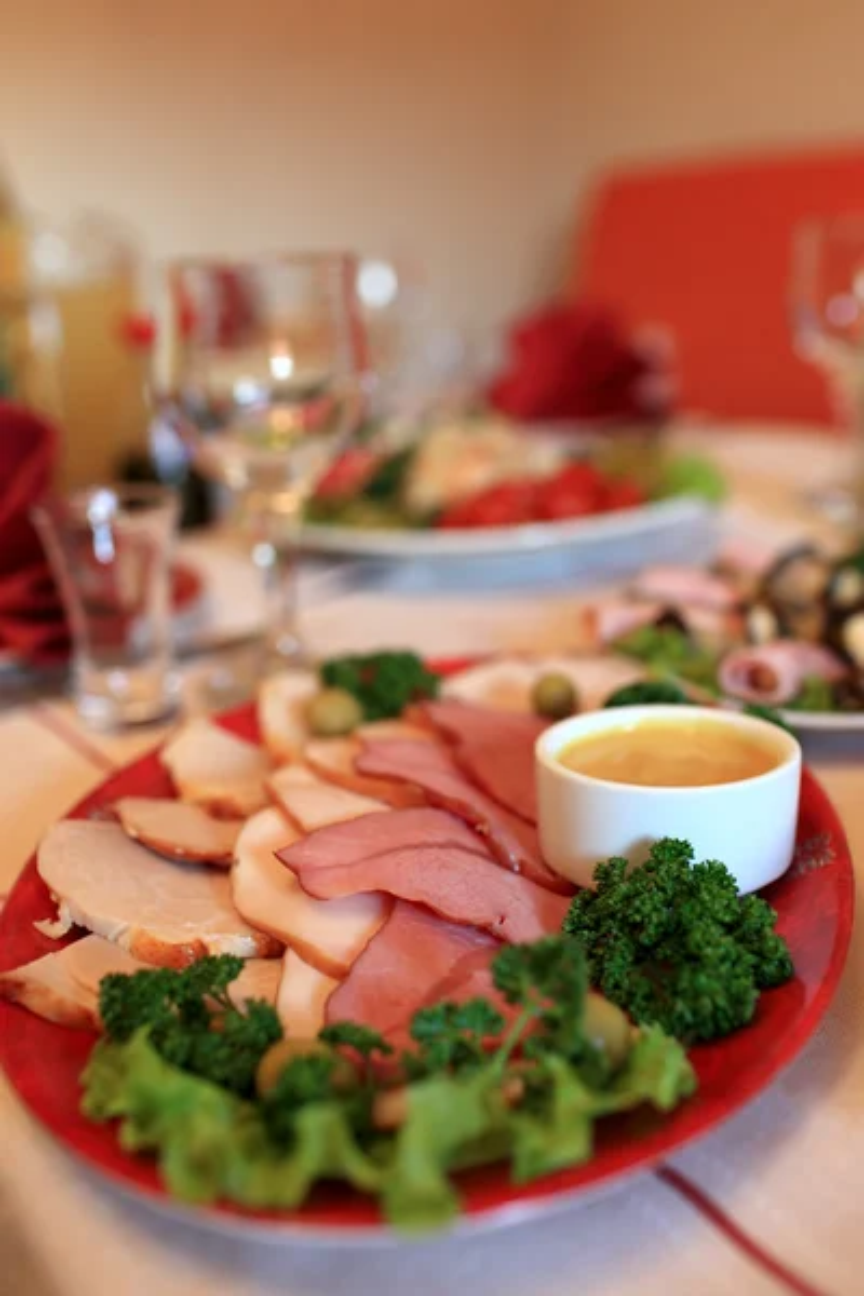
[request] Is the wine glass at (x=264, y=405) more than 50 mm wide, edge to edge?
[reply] yes
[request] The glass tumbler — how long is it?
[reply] 95 mm
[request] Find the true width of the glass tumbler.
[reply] 42 mm
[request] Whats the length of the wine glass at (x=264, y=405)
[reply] 177 mm
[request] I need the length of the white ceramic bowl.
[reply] 74 mm
